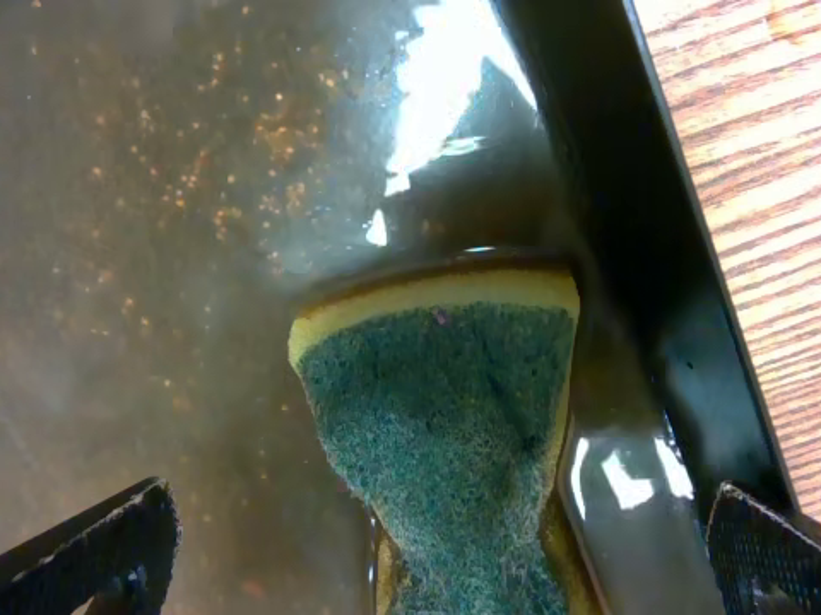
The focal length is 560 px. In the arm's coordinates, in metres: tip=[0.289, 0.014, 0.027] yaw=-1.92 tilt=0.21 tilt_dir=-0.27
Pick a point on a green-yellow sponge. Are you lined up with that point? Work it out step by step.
Green-yellow sponge: at (440, 402)
Going straight down, the gripper lands at: (440, 508)
Offset right in the image ≈ -0.001 m
Offset up in the image ≈ 0.019 m
Image right, in the arm's axes = (cos(yaw), sin(yaw)) = (cos(-1.92), sin(-1.92)) = (-0.342, -0.940)
Image up, in the arm's axes = (-sin(yaw), cos(yaw)) = (0.940, -0.342)
Move = offset right · image right + offset up · image up = -0.001 · (-0.342, -0.940) + 0.019 · (0.940, -0.342) = (0.018, -0.006) m
Goal = tip + move = (0.289, 0.014) + (0.018, -0.006) = (0.307, 0.008) m
Distance to move = √(0.018² + (-0.006)²) = 0.019 m
Lined up (within 0.02 m)? 0.019 < 0.02, so yes
